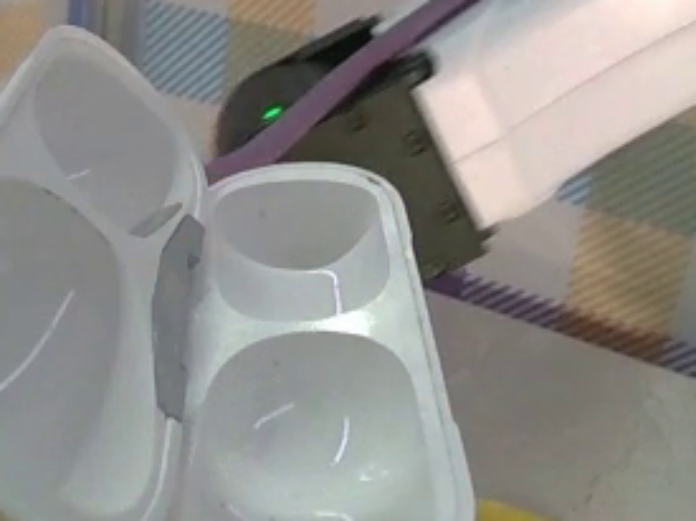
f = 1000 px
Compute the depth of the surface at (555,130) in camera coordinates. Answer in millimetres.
I'd say 260 mm.
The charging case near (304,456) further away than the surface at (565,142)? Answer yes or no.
no
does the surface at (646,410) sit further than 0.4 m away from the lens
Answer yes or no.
yes
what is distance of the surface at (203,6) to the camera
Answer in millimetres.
The depth is 906 mm.
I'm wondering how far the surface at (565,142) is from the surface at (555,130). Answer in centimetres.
Close to 0.5 cm.
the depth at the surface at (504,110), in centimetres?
The camera is 25.4 cm from the surface at (504,110).
